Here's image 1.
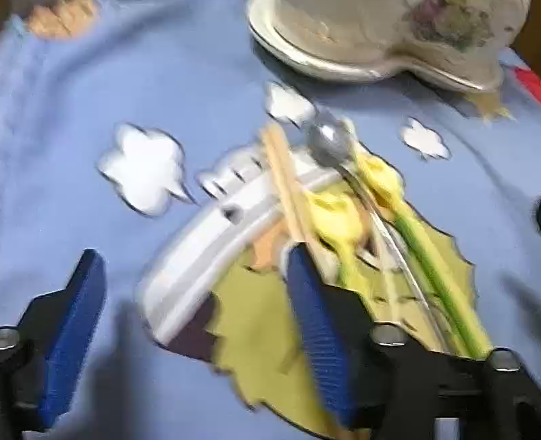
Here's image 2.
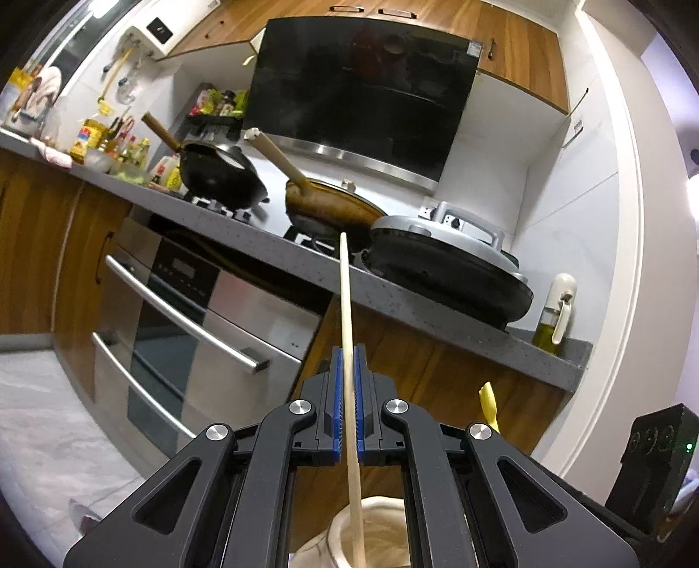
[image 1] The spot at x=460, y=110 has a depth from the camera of 0.25 m.
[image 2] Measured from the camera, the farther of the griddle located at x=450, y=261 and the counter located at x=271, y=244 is the counter.
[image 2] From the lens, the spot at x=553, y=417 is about 0.33 m away.
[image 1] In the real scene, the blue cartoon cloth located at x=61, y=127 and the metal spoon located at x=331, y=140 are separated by 0.13 m, point to point.
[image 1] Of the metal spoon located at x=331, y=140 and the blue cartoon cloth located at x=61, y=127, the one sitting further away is the metal spoon.
